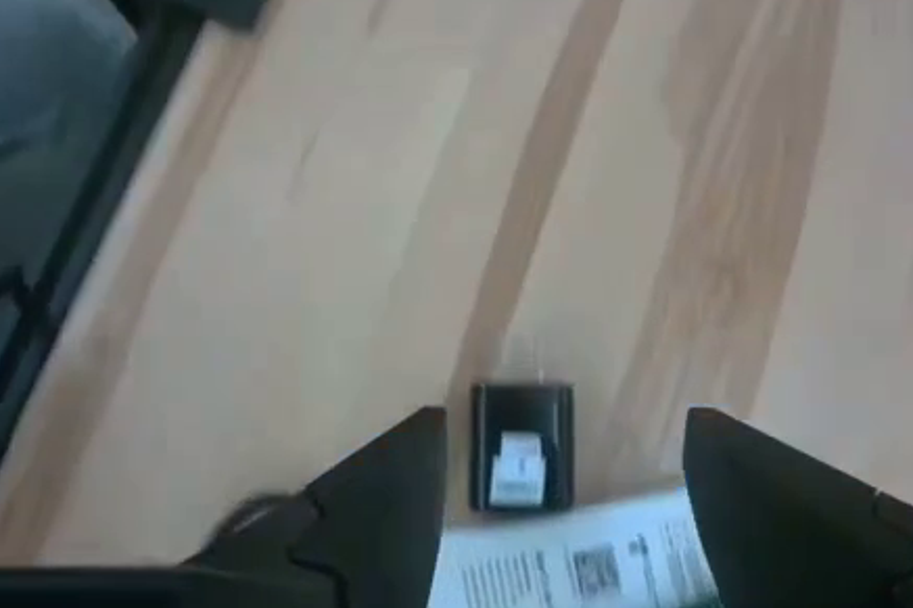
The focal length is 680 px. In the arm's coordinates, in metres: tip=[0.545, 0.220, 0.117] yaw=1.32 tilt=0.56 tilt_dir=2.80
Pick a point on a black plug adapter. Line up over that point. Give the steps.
Black plug adapter: pixel (519, 450)
Going straight down, the gripper lands at: (524, 441)
Gap right in the picture: about -0.001 m
Gap up in the picture: about -0.002 m
Picture right, in the arm's axes = (cos(yaw), sin(yaw)) = (cos(1.32), sin(1.32)) = (0.248, 0.969)
Picture up, in the arm's axes = (-sin(yaw), cos(yaw)) = (-0.969, 0.248)
Move = gap right * picture right + gap up * picture up = -0.001 * (0.248, 0.969) + (-0.002) * (-0.969, 0.248) = (0.002, -0.001) m
New position = tip + move = (0.545, 0.220) + (0.002, -0.001) = (0.547, 0.219) m
Distance to move = sqrt(0.002^2 + (-0.001)^2) = 0.002 m
Lined up before the move (within 0.02 m)? 0.002 < 0.02, so yes
